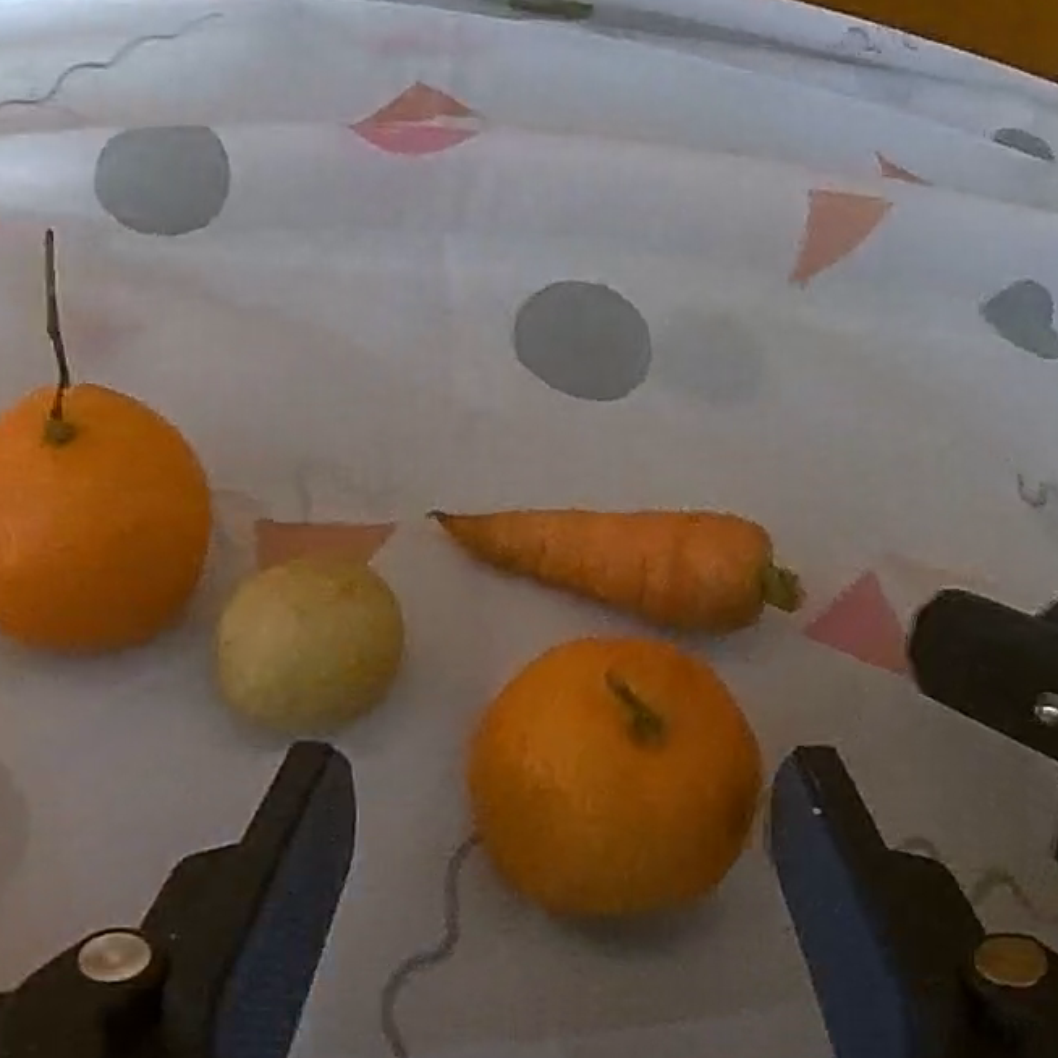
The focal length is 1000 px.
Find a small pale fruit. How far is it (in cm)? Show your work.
Pixel: (314, 626)
Edge pixels: (217, 645), (403, 645)
Span in pixels = 403 − 217 = 186 px
Actual span ≈ 2.6 cm
Distance = focal length × actual span ÷ span in pixels = 1000 × 2.6 ÷ 186 = 14.0 cm
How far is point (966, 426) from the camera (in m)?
0.229
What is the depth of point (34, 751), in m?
0.126
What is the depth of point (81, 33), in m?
0.248
